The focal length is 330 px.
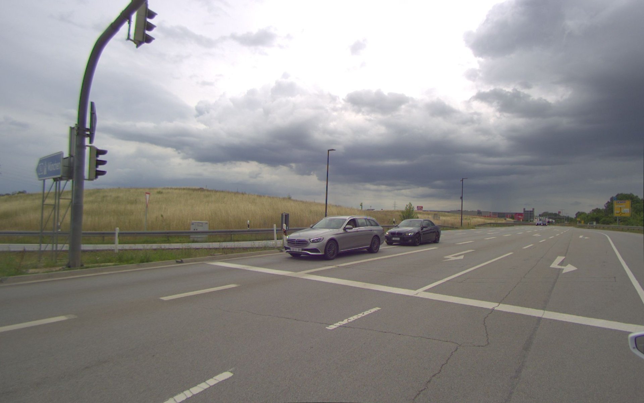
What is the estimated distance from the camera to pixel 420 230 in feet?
57.9

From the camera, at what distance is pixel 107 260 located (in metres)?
10.2

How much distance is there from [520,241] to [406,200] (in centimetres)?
2265

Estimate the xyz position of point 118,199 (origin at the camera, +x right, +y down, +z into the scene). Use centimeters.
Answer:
(-2546, -45, 4083)

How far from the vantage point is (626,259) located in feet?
37.7

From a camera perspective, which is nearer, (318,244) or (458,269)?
(458,269)

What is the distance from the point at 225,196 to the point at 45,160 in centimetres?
3286

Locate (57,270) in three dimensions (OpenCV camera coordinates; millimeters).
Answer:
(-6575, 1565, 8141)

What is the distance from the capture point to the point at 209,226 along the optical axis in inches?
1014

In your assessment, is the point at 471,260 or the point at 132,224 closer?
the point at 471,260

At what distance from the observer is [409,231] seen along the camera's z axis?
16.9 m

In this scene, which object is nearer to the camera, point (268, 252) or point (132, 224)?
point (268, 252)

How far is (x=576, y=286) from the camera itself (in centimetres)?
696

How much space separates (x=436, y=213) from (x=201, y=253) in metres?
59.9

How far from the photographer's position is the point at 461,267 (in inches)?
363

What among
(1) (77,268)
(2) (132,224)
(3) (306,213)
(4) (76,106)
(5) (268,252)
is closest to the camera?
(1) (77,268)

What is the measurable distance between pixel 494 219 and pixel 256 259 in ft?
207

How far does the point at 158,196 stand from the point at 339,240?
3814 cm

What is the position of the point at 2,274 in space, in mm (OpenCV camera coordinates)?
(-7200, 1508, 7379)

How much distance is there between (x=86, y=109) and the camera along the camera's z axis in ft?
30.8

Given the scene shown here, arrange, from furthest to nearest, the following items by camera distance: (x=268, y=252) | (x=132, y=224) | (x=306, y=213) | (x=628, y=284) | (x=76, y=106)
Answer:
(x=306, y=213) → (x=132, y=224) → (x=268, y=252) → (x=76, y=106) → (x=628, y=284)

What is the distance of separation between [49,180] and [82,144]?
3.76m

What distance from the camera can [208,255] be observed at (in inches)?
444
